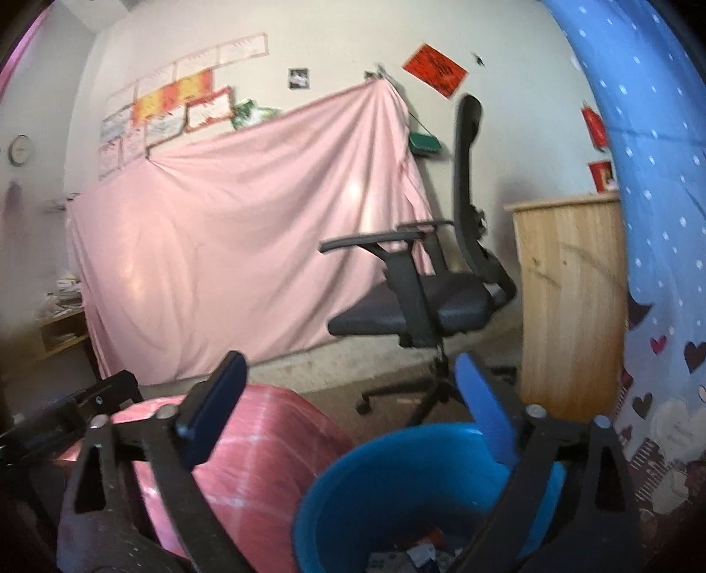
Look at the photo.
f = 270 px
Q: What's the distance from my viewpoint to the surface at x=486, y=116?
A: about 118.4 cm
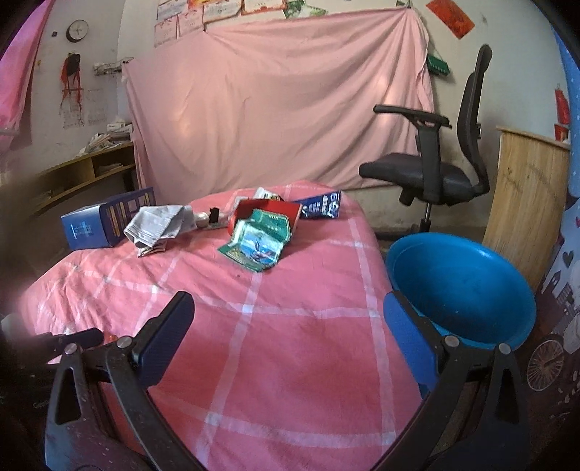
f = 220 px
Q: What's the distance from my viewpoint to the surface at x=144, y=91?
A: about 101.8 cm
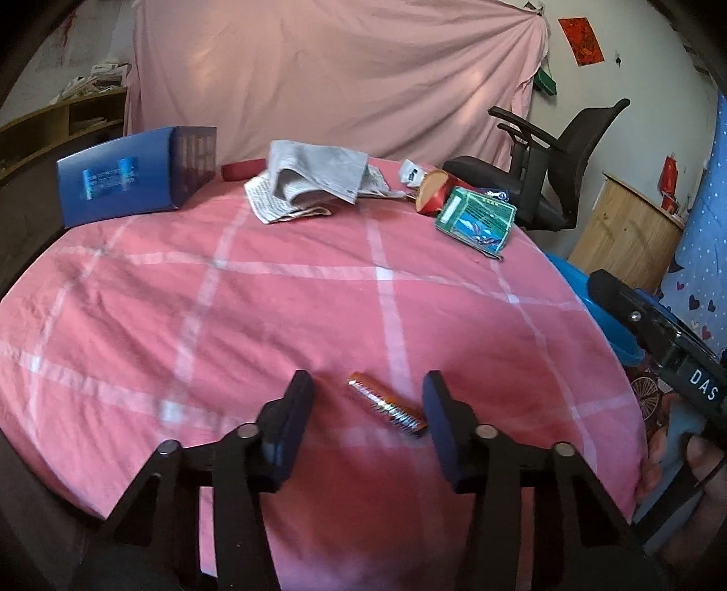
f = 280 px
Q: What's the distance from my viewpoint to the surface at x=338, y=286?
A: about 16.0 cm
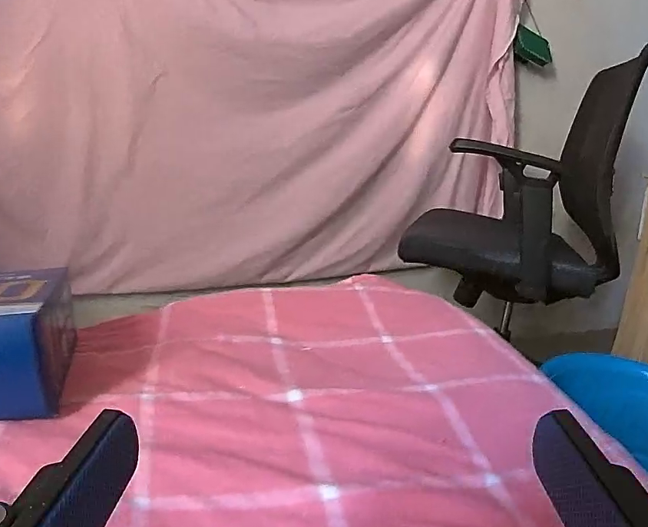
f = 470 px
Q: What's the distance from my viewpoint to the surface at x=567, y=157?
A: about 105.9 cm
